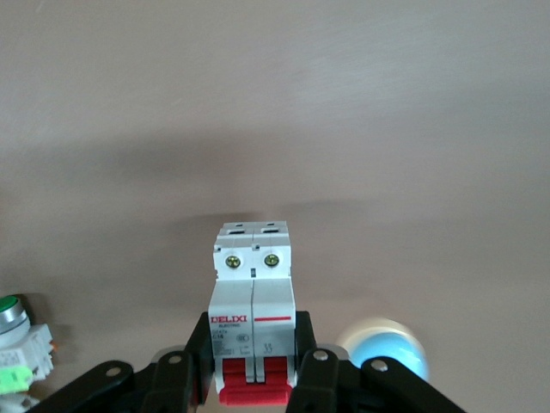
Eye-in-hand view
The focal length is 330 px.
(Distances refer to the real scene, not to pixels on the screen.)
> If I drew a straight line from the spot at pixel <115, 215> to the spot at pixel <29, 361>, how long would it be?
122 mm
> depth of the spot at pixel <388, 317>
It's roughly 267 mm from the lens.
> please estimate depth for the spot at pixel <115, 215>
236 mm or so.
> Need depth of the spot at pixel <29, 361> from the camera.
About 237 mm.
